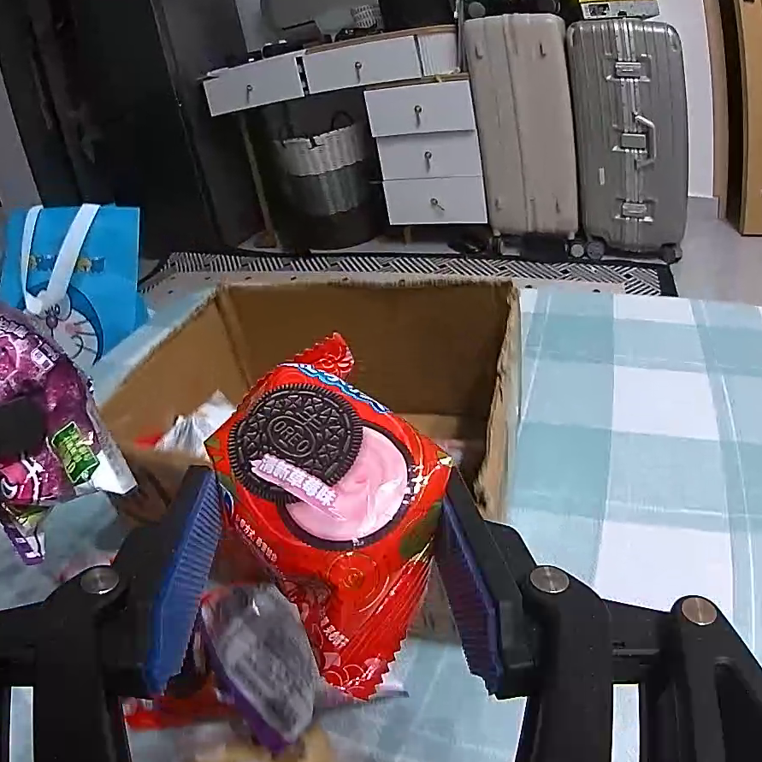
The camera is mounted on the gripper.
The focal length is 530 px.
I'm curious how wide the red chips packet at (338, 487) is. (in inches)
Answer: 1.6 inches.
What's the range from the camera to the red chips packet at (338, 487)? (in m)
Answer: 0.096 meters.
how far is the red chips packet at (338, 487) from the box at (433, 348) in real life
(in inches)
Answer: 8.8 inches.
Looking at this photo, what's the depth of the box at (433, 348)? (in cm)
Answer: 31.0 centimeters.
